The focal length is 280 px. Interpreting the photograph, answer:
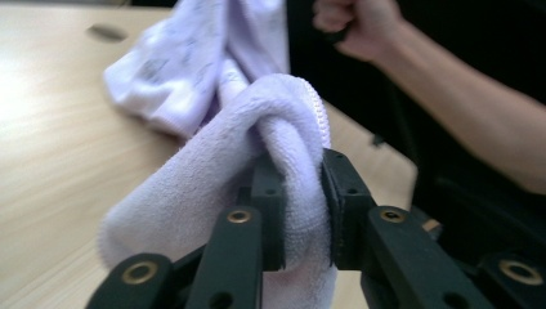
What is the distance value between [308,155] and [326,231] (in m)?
0.03

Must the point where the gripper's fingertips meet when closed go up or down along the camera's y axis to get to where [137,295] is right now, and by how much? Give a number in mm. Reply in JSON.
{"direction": "down", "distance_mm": 18}

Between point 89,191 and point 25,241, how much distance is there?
0.179 ft

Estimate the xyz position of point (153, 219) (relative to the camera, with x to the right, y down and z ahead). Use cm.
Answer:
(-4.7, 2.5, 10.9)

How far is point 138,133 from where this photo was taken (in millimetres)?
303

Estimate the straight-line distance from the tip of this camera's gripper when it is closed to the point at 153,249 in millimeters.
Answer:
67

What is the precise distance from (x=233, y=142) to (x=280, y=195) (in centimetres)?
3.0

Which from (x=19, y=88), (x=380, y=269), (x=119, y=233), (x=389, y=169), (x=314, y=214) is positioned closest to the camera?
(x=380, y=269)

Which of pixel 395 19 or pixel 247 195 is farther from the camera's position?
pixel 395 19

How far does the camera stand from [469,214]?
442mm

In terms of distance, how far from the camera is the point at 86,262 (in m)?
0.20

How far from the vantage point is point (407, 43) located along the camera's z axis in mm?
319

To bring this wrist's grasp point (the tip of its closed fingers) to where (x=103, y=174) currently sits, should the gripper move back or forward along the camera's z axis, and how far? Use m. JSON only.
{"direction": "forward", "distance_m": 0.136}

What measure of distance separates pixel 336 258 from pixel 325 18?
1.036 feet

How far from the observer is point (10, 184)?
0.696 feet

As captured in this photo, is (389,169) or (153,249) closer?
(153,249)

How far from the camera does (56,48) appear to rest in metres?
0.35

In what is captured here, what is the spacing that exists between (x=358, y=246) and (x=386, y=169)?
0.42 meters

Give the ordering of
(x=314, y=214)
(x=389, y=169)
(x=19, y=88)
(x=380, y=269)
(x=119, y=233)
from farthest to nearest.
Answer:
(x=389, y=169), (x=19, y=88), (x=119, y=233), (x=314, y=214), (x=380, y=269)

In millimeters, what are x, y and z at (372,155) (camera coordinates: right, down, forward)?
(172, 1, 482)

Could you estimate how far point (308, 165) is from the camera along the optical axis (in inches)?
3.70

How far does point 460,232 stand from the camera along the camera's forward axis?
0.46 meters

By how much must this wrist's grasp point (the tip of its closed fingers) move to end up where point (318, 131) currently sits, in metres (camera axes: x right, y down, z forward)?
(0.009, -0.017, 0.001)

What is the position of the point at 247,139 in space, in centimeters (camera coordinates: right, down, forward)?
(-0.9, -0.5, 10.1)

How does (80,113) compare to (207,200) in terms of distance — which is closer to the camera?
(207,200)

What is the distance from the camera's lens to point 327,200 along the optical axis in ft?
0.29

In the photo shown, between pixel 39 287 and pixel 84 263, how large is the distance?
26mm
